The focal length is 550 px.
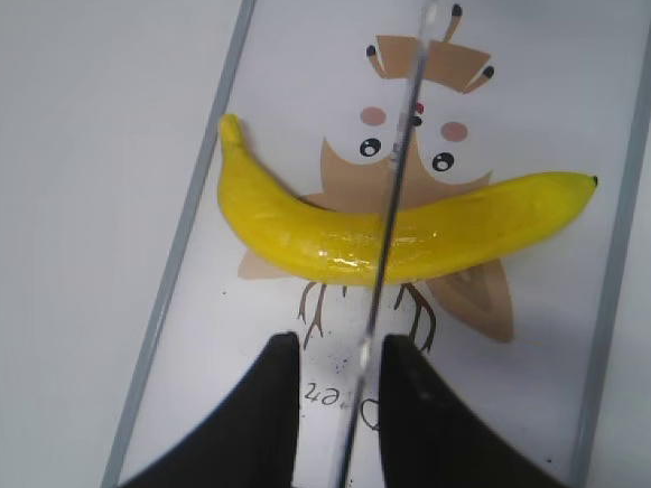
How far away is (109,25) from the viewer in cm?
32.0

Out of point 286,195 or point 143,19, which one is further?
point 143,19

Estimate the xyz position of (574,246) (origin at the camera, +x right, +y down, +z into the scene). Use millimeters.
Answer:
(123, 1, 273)

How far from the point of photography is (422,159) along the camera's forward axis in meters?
0.285

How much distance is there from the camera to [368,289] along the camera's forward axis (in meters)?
0.281

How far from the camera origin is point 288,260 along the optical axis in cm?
25.6

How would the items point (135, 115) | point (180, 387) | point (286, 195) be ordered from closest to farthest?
point (286, 195)
point (180, 387)
point (135, 115)

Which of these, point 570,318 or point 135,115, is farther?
point 135,115

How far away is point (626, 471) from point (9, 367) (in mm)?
319

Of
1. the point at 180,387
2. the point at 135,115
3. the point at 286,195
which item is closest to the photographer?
the point at 286,195

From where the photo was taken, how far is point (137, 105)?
312 millimetres

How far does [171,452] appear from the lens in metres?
0.076

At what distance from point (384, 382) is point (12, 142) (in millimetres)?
295

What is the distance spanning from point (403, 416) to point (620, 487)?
22.8 cm

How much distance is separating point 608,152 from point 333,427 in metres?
0.195

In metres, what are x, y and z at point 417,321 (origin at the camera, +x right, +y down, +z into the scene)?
(0.046, 0.039, 0.276)

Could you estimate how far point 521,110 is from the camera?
28.3cm

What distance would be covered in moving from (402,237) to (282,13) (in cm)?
15.0

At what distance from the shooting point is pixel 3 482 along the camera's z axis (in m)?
0.297

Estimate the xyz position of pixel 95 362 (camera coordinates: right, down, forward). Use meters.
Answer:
(-0.123, 0.063, 0.299)

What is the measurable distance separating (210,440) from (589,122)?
26.6cm

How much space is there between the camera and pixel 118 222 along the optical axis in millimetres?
306

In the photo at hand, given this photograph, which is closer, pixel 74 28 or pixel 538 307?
pixel 538 307
